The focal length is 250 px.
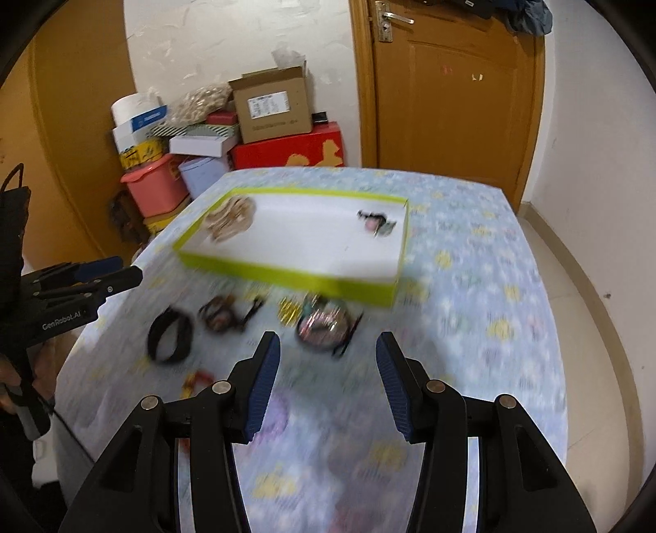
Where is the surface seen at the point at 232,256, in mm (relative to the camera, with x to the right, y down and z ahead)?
(-117, -23, 301)

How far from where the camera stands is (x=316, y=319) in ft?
0.73

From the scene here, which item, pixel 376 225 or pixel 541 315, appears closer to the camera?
pixel 541 315

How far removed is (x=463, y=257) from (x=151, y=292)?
39.4 cm

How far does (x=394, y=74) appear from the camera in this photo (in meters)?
0.68

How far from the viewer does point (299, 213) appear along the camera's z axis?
351mm

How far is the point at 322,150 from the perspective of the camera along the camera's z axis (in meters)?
0.81

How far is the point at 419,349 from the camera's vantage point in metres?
0.20

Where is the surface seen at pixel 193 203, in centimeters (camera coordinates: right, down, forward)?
(-26.4, -14.2, 43.9)

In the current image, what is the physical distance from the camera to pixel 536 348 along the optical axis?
0.561ft

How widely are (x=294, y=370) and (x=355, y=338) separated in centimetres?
5.8

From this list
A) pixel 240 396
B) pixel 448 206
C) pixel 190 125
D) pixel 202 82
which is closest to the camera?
pixel 240 396

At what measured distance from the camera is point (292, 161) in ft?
2.71

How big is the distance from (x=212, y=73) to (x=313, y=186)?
810 mm

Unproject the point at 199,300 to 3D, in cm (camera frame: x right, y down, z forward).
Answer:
(-14.4, 2.9, 25.9)

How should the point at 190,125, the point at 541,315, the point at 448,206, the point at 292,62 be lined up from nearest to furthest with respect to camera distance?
the point at 541,315
the point at 448,206
the point at 292,62
the point at 190,125

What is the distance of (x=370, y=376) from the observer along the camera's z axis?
0.610ft

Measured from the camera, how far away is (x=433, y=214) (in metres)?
0.33

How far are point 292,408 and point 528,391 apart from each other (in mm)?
200

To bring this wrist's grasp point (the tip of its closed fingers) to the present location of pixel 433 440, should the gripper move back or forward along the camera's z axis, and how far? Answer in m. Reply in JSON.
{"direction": "back", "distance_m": 0.077}

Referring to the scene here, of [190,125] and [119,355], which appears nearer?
[119,355]

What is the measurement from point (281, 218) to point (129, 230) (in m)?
0.79

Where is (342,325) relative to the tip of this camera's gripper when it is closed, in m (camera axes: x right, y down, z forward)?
(0.013, 0.007, 0.087)

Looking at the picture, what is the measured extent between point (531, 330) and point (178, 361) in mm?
348

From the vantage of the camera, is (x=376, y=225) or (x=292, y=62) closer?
(x=376, y=225)

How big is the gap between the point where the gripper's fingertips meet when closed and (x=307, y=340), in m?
0.09

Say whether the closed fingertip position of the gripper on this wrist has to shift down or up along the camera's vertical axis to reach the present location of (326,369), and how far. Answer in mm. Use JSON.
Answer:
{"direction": "down", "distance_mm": 40}
